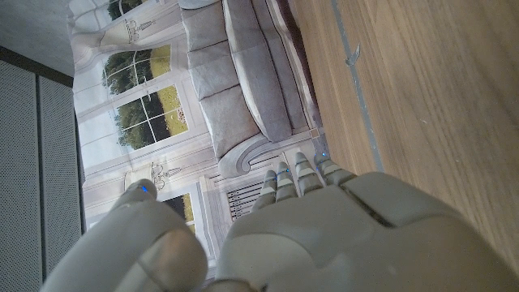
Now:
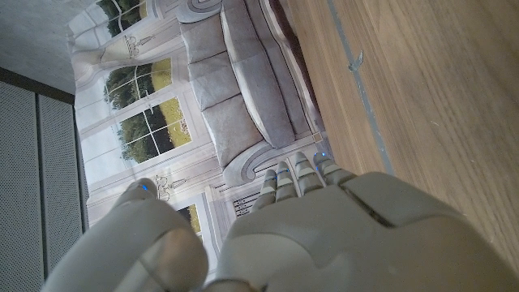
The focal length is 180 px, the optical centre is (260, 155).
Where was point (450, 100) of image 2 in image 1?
[439, 98]
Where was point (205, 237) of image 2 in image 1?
[198, 226]
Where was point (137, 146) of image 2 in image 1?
[134, 132]
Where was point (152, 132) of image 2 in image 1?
[149, 119]
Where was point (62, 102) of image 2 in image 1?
[62, 85]
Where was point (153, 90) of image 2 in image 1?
[151, 76]
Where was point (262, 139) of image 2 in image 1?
[259, 132]
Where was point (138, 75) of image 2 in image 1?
[137, 61]
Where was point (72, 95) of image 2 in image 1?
[71, 77]
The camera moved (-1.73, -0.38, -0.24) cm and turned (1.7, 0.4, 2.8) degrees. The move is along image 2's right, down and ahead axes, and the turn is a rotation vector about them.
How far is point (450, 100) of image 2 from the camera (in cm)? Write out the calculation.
In image 1: (439, 98)
Lens distortion: small, but non-square pixels can throw off triangulation
Depth by eye ≈ 15.6 cm
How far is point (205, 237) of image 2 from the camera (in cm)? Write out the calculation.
In image 1: (198, 226)
Lens distortion: small, but non-square pixels can throw off triangulation
Depth by eye ≈ 55.1 cm
